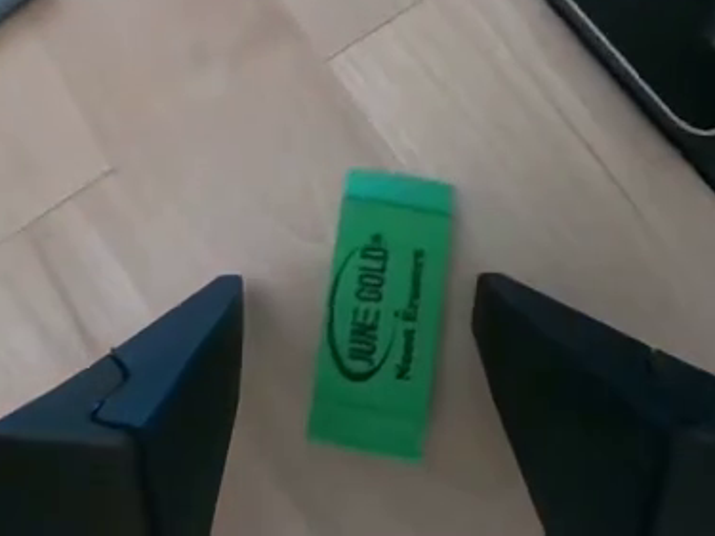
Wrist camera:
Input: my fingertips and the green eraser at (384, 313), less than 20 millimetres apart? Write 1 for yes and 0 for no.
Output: 1
